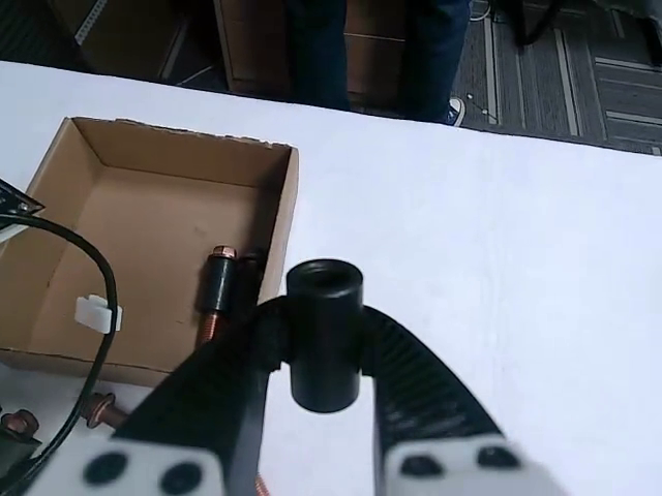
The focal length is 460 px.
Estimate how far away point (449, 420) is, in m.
0.09
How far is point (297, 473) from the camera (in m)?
0.26
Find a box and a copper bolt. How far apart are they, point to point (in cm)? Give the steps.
Box: at (155, 195), depth ≈ 34.0 cm
Copper bolt: at (99, 410), depth ≈ 25.5 cm
Difference in the image plane ≈ 12.7 cm
Depth difference = 34.0 − 25.5 = 8.5 cm
Distance = √(difference in the image plane² + depth difference²) = √(12.7² + 8.5²) = 15.3 cm
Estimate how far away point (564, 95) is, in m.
1.36
